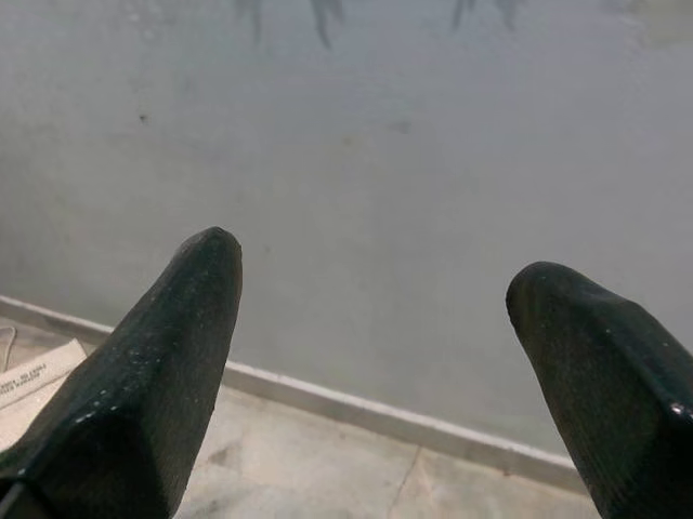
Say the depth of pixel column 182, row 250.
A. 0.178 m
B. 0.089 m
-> B
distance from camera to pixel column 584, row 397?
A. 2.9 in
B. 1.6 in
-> A
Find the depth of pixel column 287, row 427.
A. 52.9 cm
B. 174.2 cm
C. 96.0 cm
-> C
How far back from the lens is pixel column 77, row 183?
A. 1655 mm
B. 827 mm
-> B
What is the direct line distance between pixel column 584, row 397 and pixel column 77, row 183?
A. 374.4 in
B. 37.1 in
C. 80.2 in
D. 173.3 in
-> B
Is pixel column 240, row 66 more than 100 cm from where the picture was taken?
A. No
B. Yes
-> A
